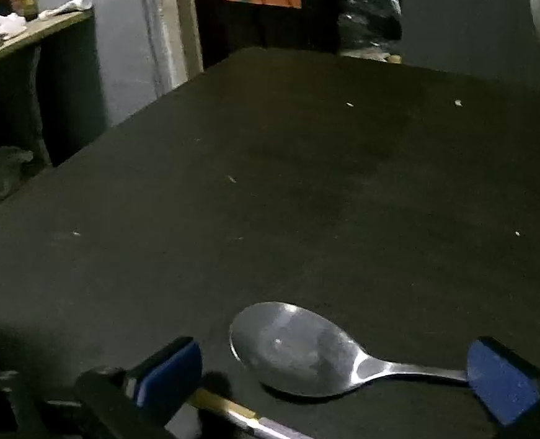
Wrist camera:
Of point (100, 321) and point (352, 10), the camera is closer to point (100, 321).
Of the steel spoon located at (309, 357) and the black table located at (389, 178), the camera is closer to the steel spoon.
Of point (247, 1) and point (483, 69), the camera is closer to point (483, 69).
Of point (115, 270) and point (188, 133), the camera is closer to point (115, 270).
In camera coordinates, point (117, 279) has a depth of 8.5 inches.
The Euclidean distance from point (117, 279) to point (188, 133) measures 5.9 inches.
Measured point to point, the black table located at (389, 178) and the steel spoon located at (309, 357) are 5.4 inches apart.
